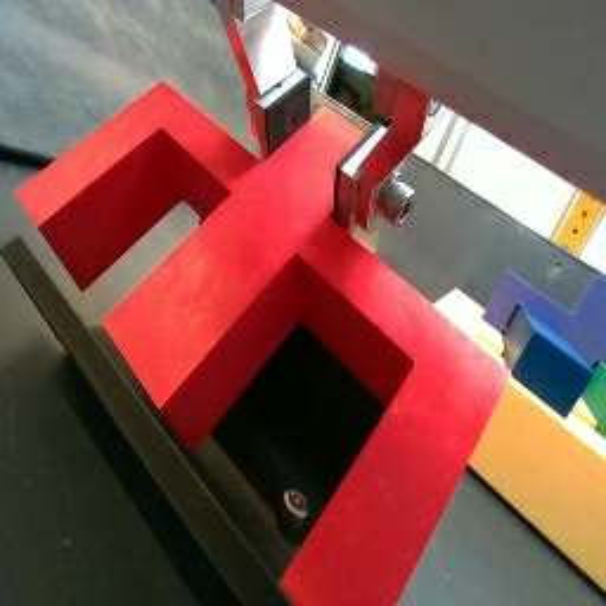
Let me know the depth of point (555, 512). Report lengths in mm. 221 millimeters.
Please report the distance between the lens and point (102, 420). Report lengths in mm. 133 millimeters.
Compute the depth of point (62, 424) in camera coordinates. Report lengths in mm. 123 millimeters.
